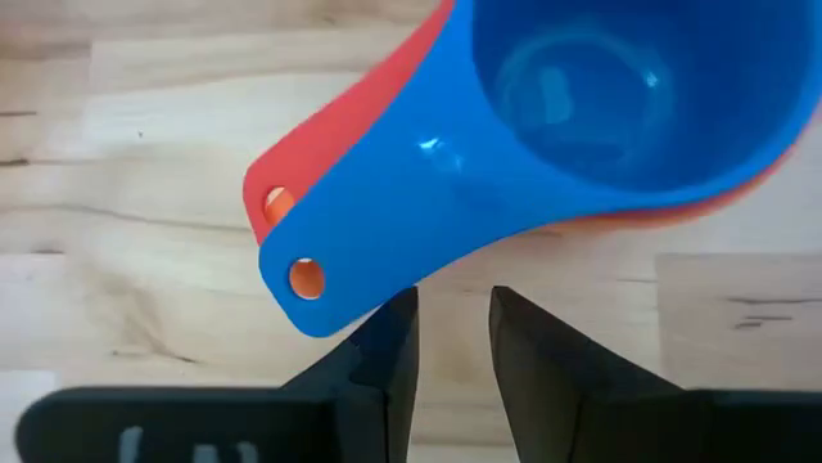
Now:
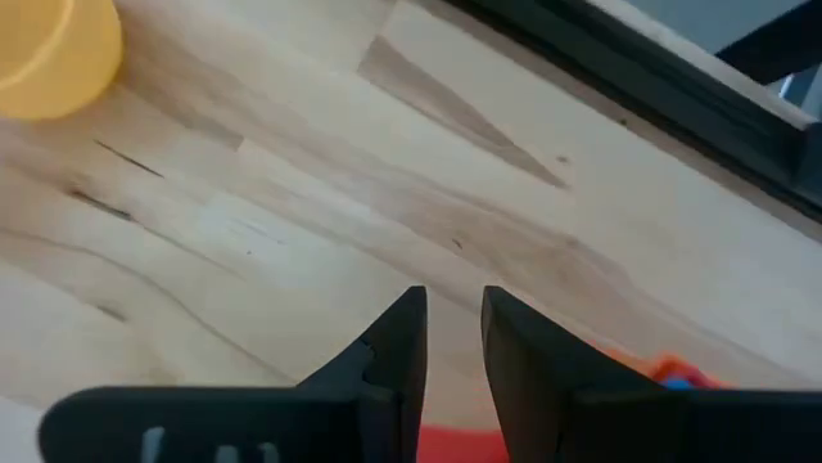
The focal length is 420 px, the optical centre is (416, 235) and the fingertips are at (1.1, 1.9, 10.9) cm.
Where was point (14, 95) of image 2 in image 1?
out of view
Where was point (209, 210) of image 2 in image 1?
[87, 117]
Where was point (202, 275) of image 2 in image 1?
[108, 175]
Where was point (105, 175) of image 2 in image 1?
out of view
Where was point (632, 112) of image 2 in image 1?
out of view
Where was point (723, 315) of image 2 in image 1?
out of view
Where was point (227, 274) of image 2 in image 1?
[130, 163]
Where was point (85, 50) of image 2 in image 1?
out of view
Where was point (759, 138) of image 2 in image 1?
out of view
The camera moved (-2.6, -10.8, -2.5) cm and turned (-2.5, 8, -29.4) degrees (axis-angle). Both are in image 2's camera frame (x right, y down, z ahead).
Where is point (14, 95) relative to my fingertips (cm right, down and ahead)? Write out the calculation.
Match in image 1: out of view, so can't triangulate
Estimated depth ≈ 13.7 cm
Right of the camera ≈ -13.3 cm
Down from the camera ≈ -4.6 cm
From the fingertips = (right, down, depth) − fingertips = (-13.3, -4.6, 13.7) − (1.1, 1.9, 10.9) = (-14.4, -6.5, 2.8) cm
Would the fingertips close on that exact spot? no
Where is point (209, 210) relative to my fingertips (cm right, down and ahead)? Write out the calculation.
Match in image 1: (87, 117)
Lens distortion: small
With the camera's turn undone = (87, 117) rotated by (2.5, -8, 29.4) degrees = (100, -102)
Disparity in y = -102 − 210 = -312 px
Pixels from centre = -102 − 235 = -337 px
Depth = (focal length × move down − pixels from centre × move ahead) ÷ disparity = (420 × (-10.8) − (-337) × (-2.5)) ÷ (-312) = (-4536 − 842.5) ÷ (-312) = -5378.5 ÷ (-312) = 17.2 cm
Right of the camera = (x − centre x) × depth ÷ focal length = (209 − 416) × 17.2 ÷ 420 = -8.5 cm
Down from the camera = (y − centre y) × depth ÷ focal length = (210 − 235) × 17.2 ÷ 420 = -1.0 cm
From the fingertips = (right, down, depth) − fingertips = (-8.5, -1.0, 17.2) − (1.1, 1.9, 10.9) = (-9.6, -2.9, 6.3) cm
Would the fingertips close on that exact spot? no
